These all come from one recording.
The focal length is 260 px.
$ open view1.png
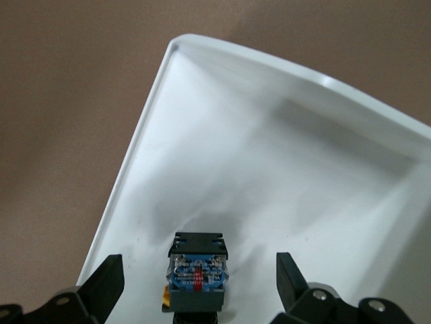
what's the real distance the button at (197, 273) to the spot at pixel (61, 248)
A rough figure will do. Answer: 172 mm
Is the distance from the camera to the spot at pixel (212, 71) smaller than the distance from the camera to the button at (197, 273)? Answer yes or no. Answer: no
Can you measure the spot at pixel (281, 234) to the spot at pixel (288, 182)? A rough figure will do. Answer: 44 mm
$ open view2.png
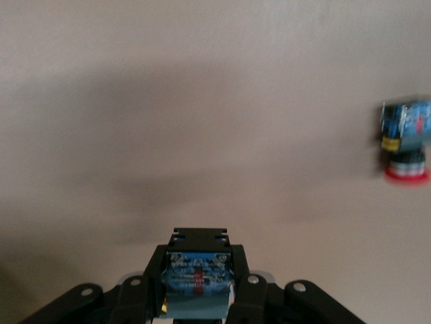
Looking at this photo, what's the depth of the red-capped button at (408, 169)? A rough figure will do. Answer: 244 mm
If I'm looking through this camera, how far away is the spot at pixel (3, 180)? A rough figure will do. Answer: 267 mm
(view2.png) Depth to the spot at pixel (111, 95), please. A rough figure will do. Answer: 237 mm
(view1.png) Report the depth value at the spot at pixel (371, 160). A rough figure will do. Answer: 203 mm
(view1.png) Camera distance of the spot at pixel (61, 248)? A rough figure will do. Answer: 257 mm
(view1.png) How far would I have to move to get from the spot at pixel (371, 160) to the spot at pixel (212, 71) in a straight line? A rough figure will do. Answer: 141 mm
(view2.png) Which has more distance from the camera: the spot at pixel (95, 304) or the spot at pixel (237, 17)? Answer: the spot at pixel (237, 17)
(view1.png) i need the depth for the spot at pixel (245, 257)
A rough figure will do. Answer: 220 mm
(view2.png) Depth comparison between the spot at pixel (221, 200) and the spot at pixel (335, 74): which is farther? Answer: the spot at pixel (221, 200)
